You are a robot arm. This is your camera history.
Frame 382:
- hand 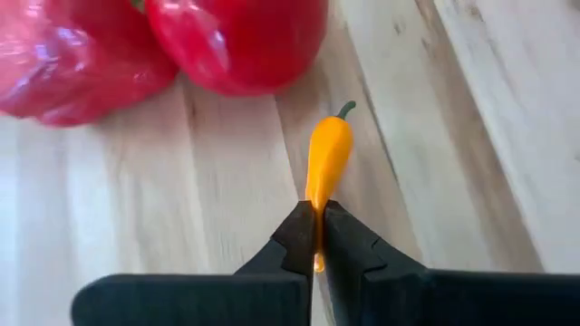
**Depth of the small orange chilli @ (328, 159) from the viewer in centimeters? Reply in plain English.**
Maybe 10.8 centimetres.

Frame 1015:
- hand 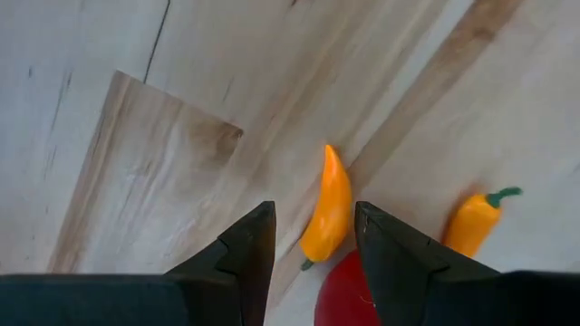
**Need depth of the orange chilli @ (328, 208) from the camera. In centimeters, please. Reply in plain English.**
Somewhere near 12.0 centimetres.

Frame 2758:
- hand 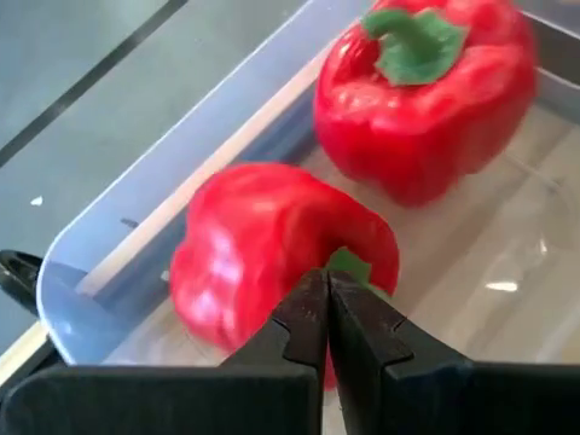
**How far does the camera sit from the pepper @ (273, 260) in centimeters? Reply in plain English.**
That's 11.1 centimetres.

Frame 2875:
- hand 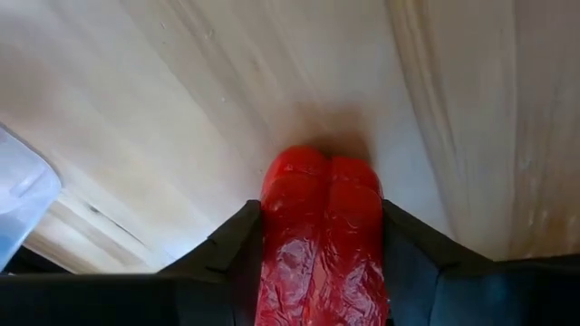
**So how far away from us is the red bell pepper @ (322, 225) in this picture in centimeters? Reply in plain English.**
9.4 centimetres.

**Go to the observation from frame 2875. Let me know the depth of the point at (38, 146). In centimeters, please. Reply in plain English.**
Roughly 15.3 centimetres.

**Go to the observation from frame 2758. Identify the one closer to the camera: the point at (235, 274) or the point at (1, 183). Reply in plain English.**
It looks like the point at (235, 274) is nearer.

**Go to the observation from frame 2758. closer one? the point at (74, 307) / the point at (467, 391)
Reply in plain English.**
Looks like the point at (467, 391).

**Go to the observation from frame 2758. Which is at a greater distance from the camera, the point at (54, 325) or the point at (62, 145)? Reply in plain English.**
The point at (62, 145) sits farther back.

